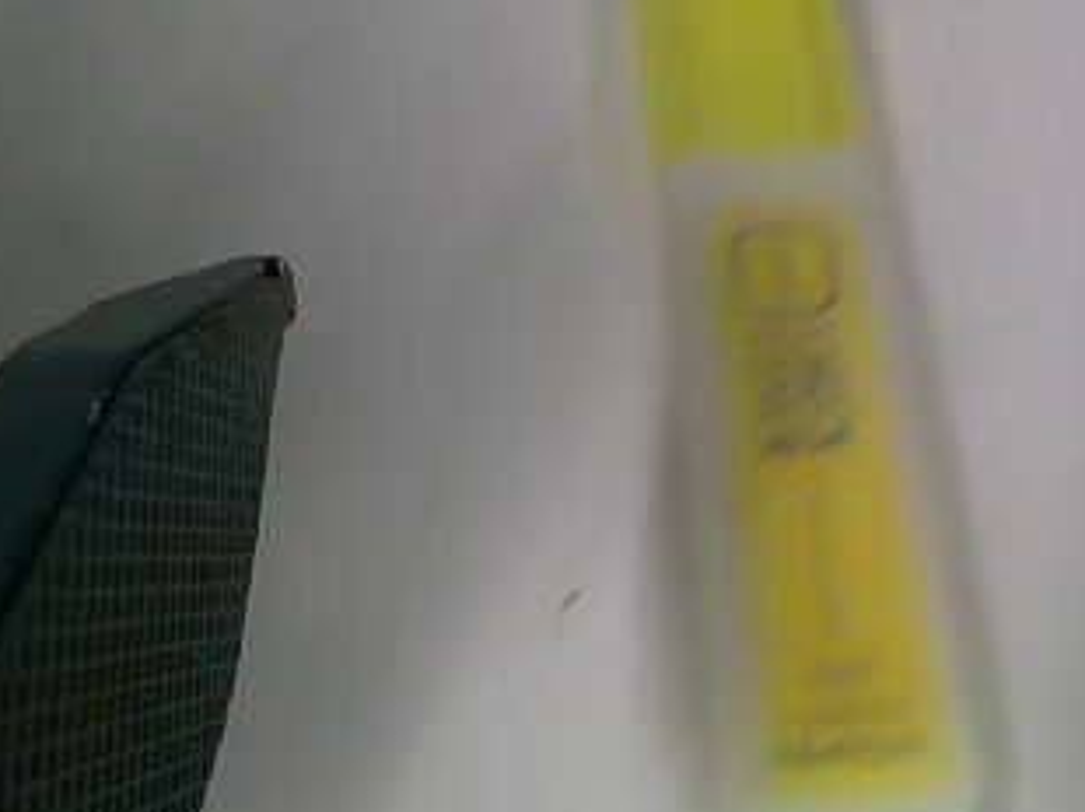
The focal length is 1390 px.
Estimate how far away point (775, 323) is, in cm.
16.8
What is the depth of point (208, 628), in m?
0.081
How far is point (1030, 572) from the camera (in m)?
0.158
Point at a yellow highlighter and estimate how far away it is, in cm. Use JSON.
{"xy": [838, 684], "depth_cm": 14.9}
